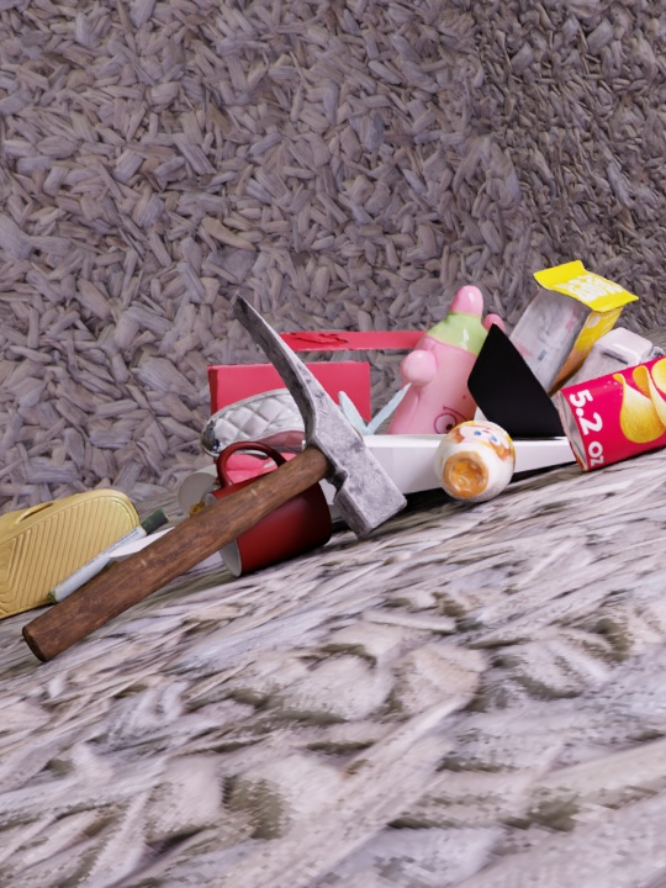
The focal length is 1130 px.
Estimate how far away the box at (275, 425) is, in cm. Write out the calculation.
Opposite edges: (179, 485), (369, 389)
Real size ≈ 29.6 cm
Size in the image = √((369 − 179)² + (485 − 389)²) = 213 px
Depth = focal length × real size / size in the image = 1130 × 29.6 / 213 = 157.0 cm
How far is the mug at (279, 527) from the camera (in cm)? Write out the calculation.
Opposite edges: (238, 441), (278, 563)
Real size ≈ 10.5 cm
Size in the image = √((278 − 238)² + (563 − 441)²) = 128 px
Depth = focal length × real size / size in the image = 1130 × 10.5 / 128 = 92.7 cm
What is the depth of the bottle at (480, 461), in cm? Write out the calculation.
Opposite edges: (474, 419), (474, 502)
Real size ≈ 6.5 cm
Size in the image = 502 − 419 = 83 px
Depth = focal length × real size / size in the image = 1130 × 6.5 / 83 = 88.5 cm
